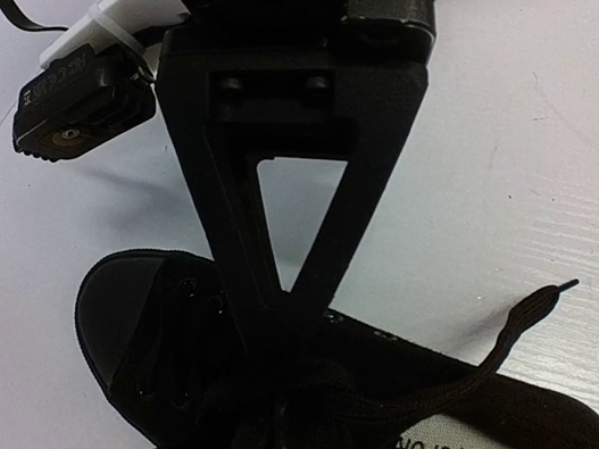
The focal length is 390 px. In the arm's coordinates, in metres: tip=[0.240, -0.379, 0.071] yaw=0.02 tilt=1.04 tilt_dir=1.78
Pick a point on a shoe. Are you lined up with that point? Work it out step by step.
Shoe: at (460, 416)
Spot straight below the gripper: (330, 405)
Gap right in the image ≈ 0.052 m
Gap up in the image ≈ -0.010 m
Image right, in the arm's axes = (cos(yaw), sin(yaw)) = (cos(0.02), sin(0.02)) = (1.000, 0.020)
Image up, in the arm's axes = (-sin(yaw), cos(yaw)) = (-0.020, 1.000)
Move = gap right × image right + gap up × image up = 0.052 × (1.000, 0.020) + (-0.010) × (-0.020, 1.000) = (0.052, -0.009) m
Goal = tip + move = (0.240, -0.379) + (0.052, -0.009) = (0.292, -0.388) m
Length of the move = √(0.052² + (-0.009)²) = 0.053 m
Lined up (within 0.02 m)? 0.053 ≥ 0.02, so no
